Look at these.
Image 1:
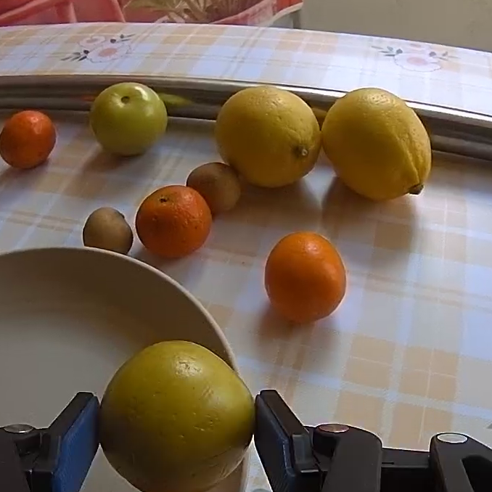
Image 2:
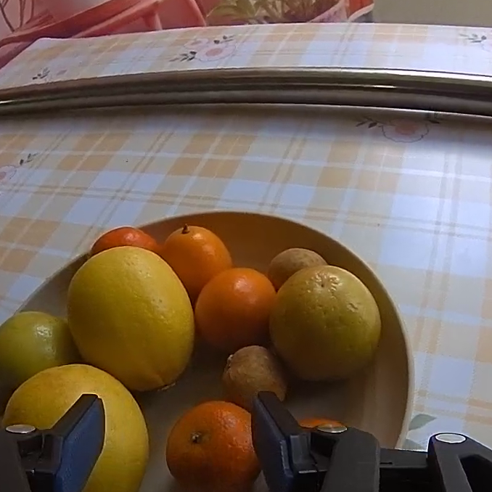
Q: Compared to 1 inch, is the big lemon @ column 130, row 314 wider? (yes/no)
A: yes
